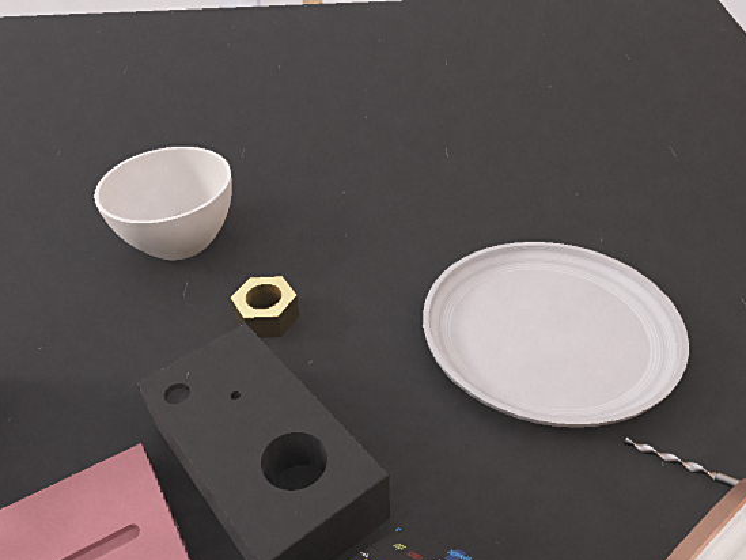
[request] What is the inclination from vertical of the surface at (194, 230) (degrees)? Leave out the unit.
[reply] 16
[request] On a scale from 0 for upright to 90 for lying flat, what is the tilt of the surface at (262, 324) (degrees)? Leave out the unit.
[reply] 1
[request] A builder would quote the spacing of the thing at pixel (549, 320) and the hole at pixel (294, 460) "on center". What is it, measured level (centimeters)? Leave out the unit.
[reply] 15.7
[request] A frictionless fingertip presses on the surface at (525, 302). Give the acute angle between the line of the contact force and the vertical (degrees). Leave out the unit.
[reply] 0
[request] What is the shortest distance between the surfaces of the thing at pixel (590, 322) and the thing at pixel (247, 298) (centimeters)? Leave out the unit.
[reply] 7.0
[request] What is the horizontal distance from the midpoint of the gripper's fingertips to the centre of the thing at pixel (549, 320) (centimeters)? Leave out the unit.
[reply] 21.5
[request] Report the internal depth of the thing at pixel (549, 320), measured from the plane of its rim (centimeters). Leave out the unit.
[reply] 0.9
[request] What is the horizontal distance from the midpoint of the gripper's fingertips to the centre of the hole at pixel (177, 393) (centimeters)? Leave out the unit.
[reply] 15.6
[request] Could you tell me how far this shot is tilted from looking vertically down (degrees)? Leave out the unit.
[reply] 48
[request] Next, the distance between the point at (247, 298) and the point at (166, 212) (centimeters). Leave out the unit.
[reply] 11.9
